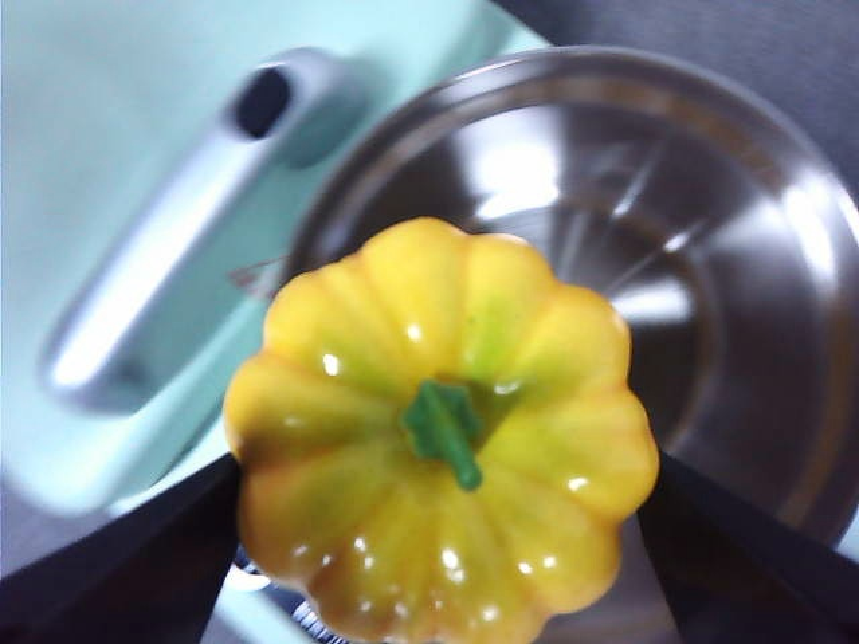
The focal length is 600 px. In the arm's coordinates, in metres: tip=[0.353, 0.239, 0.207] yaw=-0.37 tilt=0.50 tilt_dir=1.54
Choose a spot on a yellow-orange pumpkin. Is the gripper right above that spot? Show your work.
Yellow-orange pumpkin: at (443, 428)
Spot straight below the gripper: (445, 465)
Error right in the picture ≈ 0.006 m
Error up in the picture ≈ 0.011 m
Picture right, in the arm's axes = (cos(yaw), sin(yaw)) = (cos(-0.37), sin(-0.37)) = (0.932, -0.362)
Picture up, in the arm's axes = (-sin(yaw), cos(yaw)) = (0.362, 0.932)
Move = error right × picture right + error up × picture up = 0.006 × (0.932, -0.362) + 0.011 × (0.362, 0.932) = (0.010, 0.008) m
New position = tip + move = (0.353, 0.239) + (0.010, 0.008) = (0.363, 0.247) m
Distance to move = √(0.010² + 0.008²) = 0.013 m
Lined up (within 0.02 m)? 0.013 < 0.02, so yes
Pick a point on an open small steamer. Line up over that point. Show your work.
Open small steamer: at (725, 269)
Spot straight below the gripper: (445, 465)
Error right in the picture ≈ 0.073 m
Error up in the picture ≈ 0.051 m
Picture right, in the arm's axes = (cos(yaw), sin(yaw)) = (cos(-0.37), sin(-0.37)) = (0.932, -0.362)
Picture up, in the arm's axes = (-sin(yaw), cos(yaw)) = (0.362, 0.932)
Move = error right × picture right + error up × picture up = 0.073 × (0.932, -0.362) + 0.051 × (0.362, 0.932) = (0.086, 0.021) m
New position = tip + move = (0.353, 0.239) + (0.086, 0.021) = (0.439, 0.260) m
Distance to move = √(0.086² + 0.021²) = 0.089 m
Lined up to begin with (within 0.02 m)? 0.089 ≥ 0.02, so no
